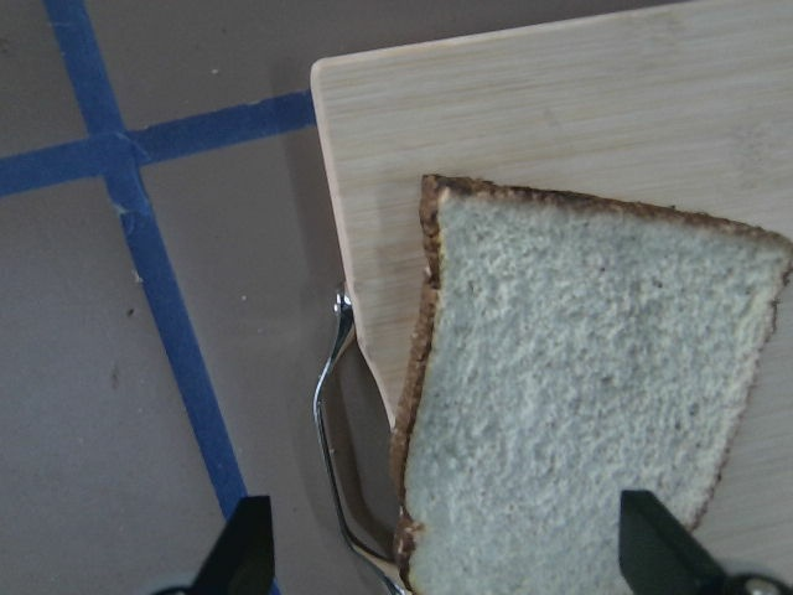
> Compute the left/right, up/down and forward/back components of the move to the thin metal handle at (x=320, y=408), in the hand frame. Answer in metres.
left: 0.038 / up: 0.018 / forward: 0.032
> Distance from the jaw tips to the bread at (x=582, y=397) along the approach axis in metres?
0.007
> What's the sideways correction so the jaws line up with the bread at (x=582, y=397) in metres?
right: 0.041
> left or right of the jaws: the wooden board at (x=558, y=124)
right
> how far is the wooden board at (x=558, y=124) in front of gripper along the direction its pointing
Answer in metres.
0.015
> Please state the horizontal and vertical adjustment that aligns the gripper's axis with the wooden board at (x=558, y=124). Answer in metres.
right: 0.033 / up: 0.106
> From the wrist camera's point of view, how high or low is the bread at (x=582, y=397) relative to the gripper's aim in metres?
up: 0.029
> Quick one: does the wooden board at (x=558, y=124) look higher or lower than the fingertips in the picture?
higher
